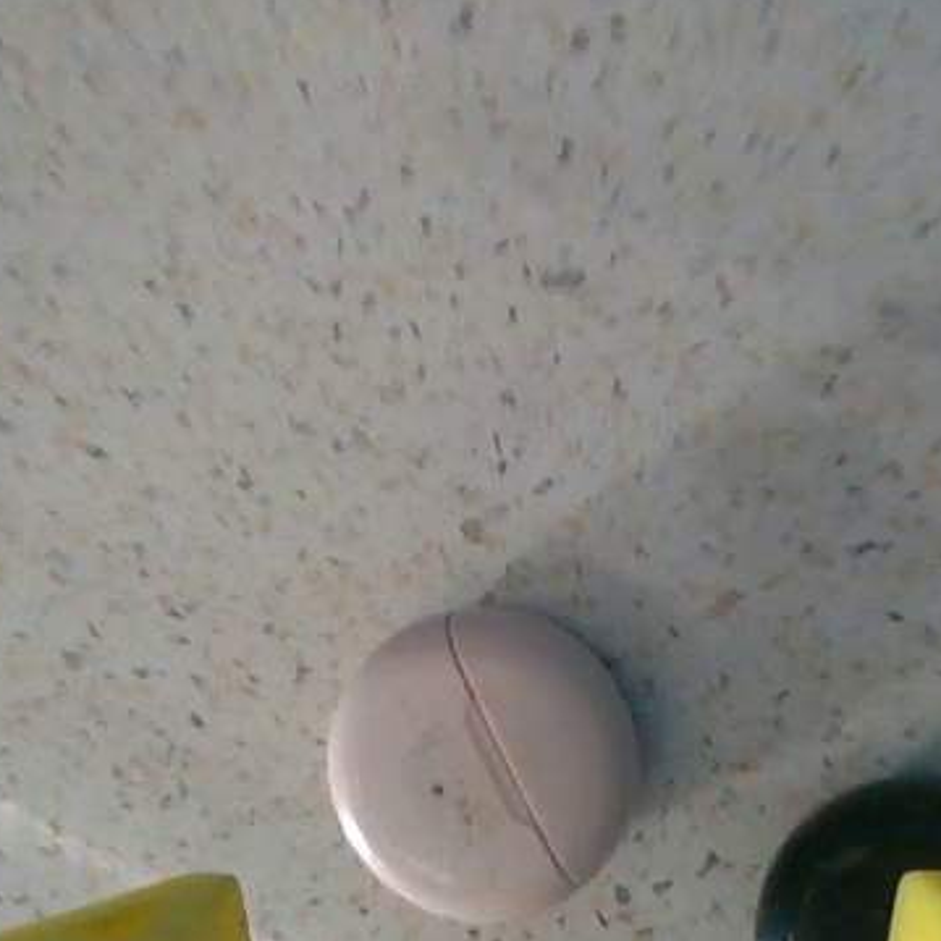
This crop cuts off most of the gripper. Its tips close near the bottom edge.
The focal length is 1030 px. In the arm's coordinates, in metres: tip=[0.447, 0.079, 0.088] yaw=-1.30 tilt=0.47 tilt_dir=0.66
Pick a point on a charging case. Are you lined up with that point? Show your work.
Charging case: pixel (486, 761)
Where the gripper would land: (645, 757)
Offset right in the picture ≈ -0.023 m
Offset up in the picture ≈ 0.001 m
Picture right, in the arm's axes = (cos(yaw), sin(yaw)) = (cos(-1.30), sin(-1.30)) = (0.267, -0.964)
Picture up, in the arm's axes = (-sin(yaw), cos(yaw)) = (0.964, 0.267)
Move = offset right × picture right + offset up × picture up = -0.023 × (0.267, -0.964) + 0.001 × (0.964, 0.267) = (-0.005, 0.022) m
Target = tip + move = (0.447, 0.079) + (-0.005, 0.022) = (0.442, 0.101) m
Length of the move = √((-0.005)² + 0.022²) = 0.023 m
Lined up (within 0.02 m)? 0.023 ≥ 0.02, so no
